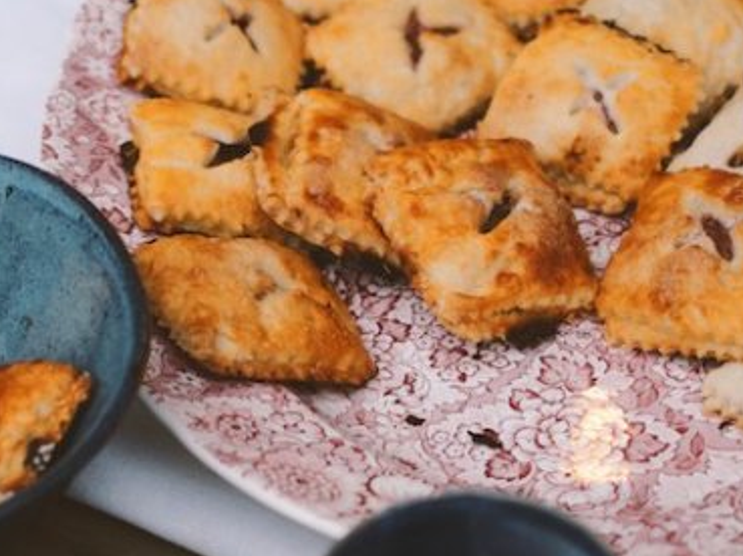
the hand pie at <252, 311> camera range	82 centimeters
the pastry on plate at <715, 264> observed depth	84 centimeters
measured distance the pastry on plate at <715, 264> to the hand pie at <252, 311>	15 centimeters
camera depth of the point at <625, 285>	85 centimeters
camera depth of the point at <115, 500>	80 centimeters
the point at <311, 442> to the point at <448, 452> straight line	5 centimeters
real distance the point at <625, 285> to the point at <115, 500>	18 centimeters
